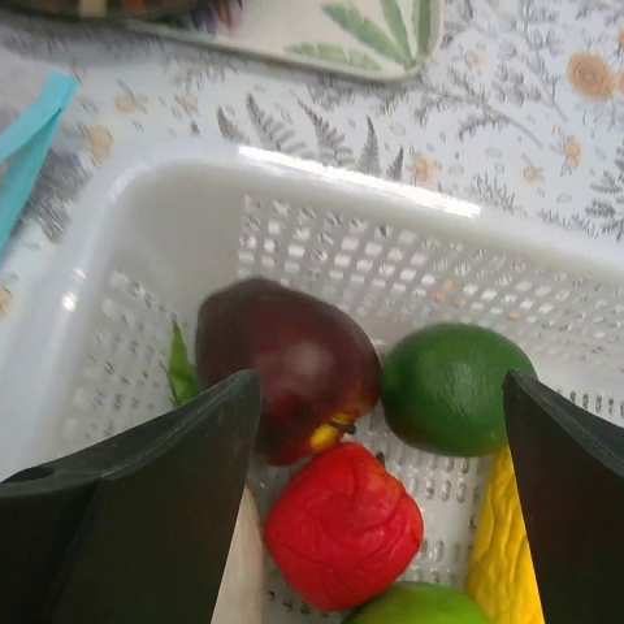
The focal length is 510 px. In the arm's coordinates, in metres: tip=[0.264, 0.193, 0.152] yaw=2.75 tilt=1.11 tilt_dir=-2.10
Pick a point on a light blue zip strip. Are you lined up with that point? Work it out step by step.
Light blue zip strip: pixel (25, 142)
Where the gripper would land if lowered straight down: (344, 397)
Error right in the image ≈ -0.153 m
Error up in the image ≈ 0.127 m
Image right, in the arm's axes = (cos(yaw), sin(yaw)) = (cos(2.75), sin(2.75)) = (-0.924, 0.382)
Image up, in the arm's axes = (-sin(yaw), cos(yaw)) = (-0.382, -0.924)
Move = error right × image right + error up × image up = -0.153 × (-0.924, 0.382) + 0.127 × (-0.382, -0.924) = (0.093, -0.176) m
Target = tip + move = (0.264, 0.193) + (0.093, -0.176) = (0.357, 0.017) m
Length of the move = √(0.093² + (-0.176)²) = 0.199 m
Lined up (within 0.02 m)? 0.199 ≥ 0.02, so no
